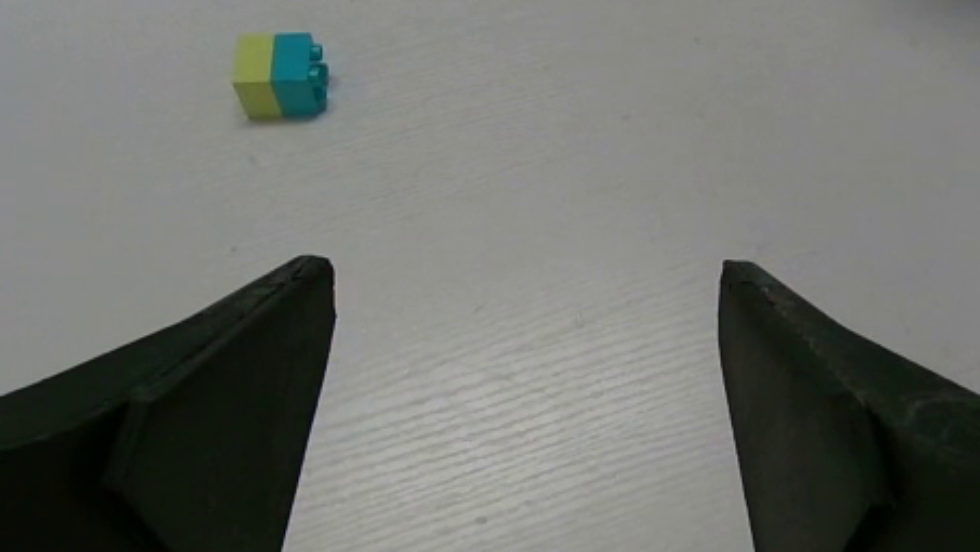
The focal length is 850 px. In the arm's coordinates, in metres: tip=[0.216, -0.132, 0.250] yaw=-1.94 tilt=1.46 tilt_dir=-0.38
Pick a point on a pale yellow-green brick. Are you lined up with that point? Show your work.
Pale yellow-green brick: pixel (254, 89)
Where the gripper would land if it went straight down: (507, 539)
Offset right in the picture ≈ -0.138 m
Offset up in the picture ≈ 0.209 m
Picture right, in the arm's axes = (cos(yaw), sin(yaw)) = (cos(-1.94), sin(-1.94)) = (-0.361, -0.933)
Picture up, in the arm's axes = (-sin(yaw), cos(yaw)) = (0.933, -0.361)
Move = offset right · picture right + offset up · picture up = -0.138 · (-0.361, -0.933) + 0.209 · (0.933, -0.361) = (0.245, 0.053) m
Target = tip + move = (0.216, -0.132) + (0.245, 0.053) = (0.461, -0.079) m
Length of the move = √(0.245² + 0.053²) = 0.251 m
Lined up (within 0.02 m)? 0.251 ≥ 0.02, so no
